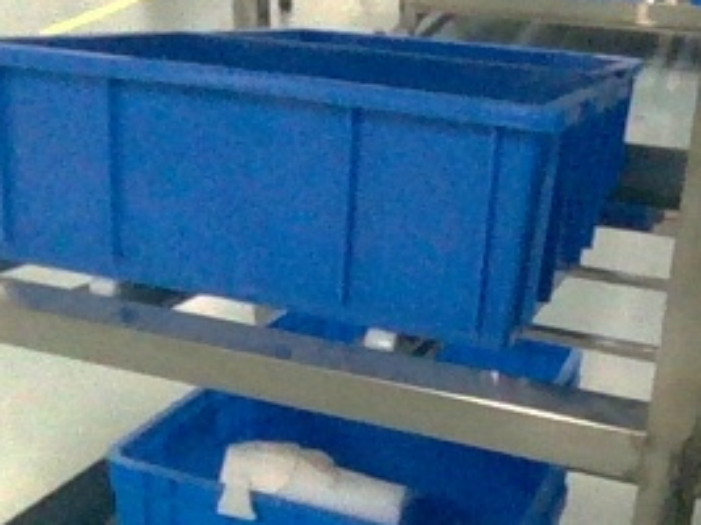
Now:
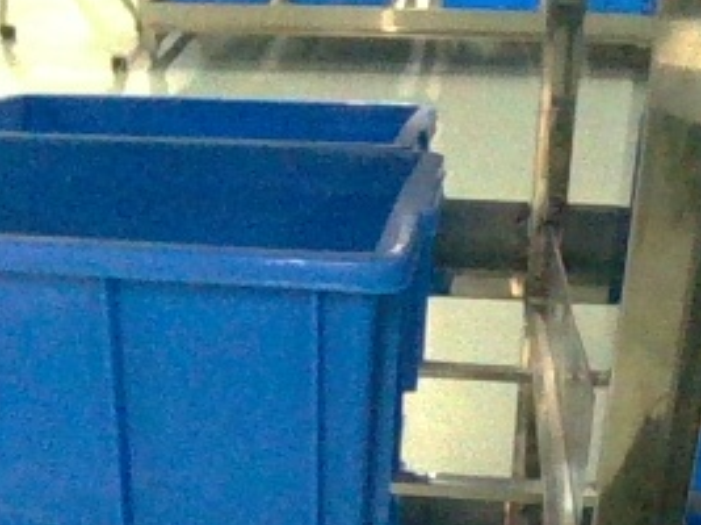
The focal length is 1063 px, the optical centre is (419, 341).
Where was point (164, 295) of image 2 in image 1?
[390, 124]
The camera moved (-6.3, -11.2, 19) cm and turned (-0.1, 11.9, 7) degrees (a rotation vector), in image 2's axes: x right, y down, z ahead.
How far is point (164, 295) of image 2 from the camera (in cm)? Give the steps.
In image 1: (390, 124)
Lens distortion: small
Without the rotation = (390, 124) rotated by (0.1, -11.9, -7) degrees = (137, 135)
Shift in y = 135 - 295 = -160 px
Pixels from centre = 135 - 341 = -206 px
Depth = (focal length × move down - pixels from centre × move ahead) / shift = (1063 × (-11.2) - (-206) × 19) / (-160) = (-11905.6 - (-3914)) / (-160) = -7991.6 / (-160) = 49.9 cm
